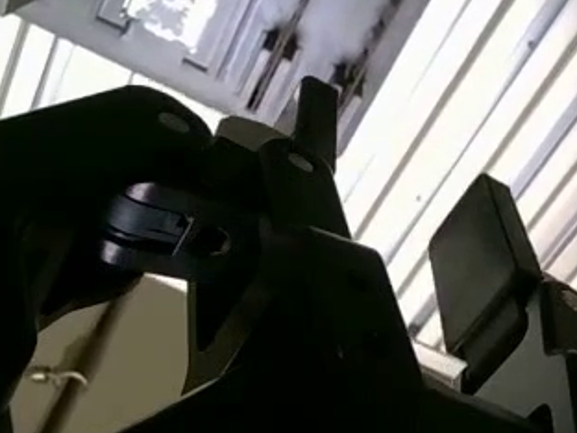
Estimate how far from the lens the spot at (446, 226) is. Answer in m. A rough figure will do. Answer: 0.15 m.
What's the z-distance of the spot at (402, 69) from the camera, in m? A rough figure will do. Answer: 0.35 m.
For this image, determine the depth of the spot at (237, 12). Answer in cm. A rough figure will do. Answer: 33 cm.
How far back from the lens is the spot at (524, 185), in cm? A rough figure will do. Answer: 38 cm.
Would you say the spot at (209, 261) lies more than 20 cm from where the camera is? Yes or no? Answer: No.
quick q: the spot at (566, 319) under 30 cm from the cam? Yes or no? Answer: Yes.
